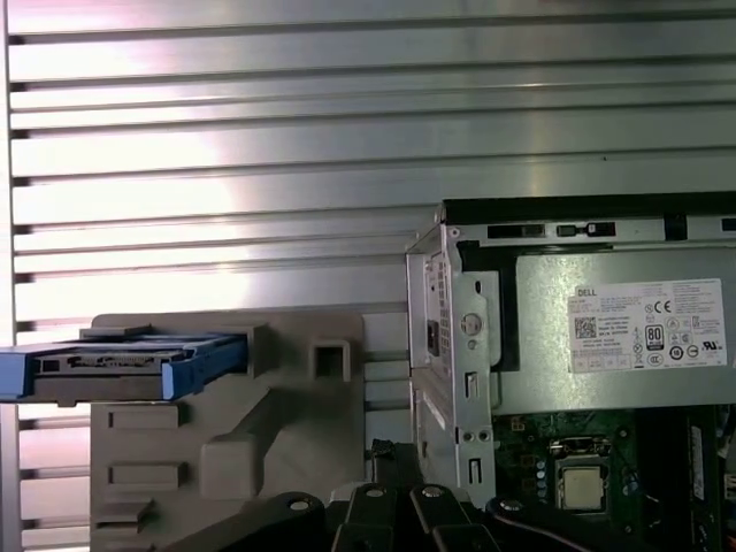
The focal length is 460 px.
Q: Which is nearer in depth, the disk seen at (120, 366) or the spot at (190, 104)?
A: Pretty sure it's the disk seen at (120, 366).
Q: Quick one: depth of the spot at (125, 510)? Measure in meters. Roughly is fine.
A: About 0.34 m.
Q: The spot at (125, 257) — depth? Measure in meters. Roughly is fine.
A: Close to 0.37 m.
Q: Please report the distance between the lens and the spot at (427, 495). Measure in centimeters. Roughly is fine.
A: Maybe 11 cm.
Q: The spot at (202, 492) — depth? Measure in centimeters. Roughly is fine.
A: Roughly 22 cm from the viewpoint.
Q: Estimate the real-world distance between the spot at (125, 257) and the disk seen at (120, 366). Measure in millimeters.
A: 186 mm or so.
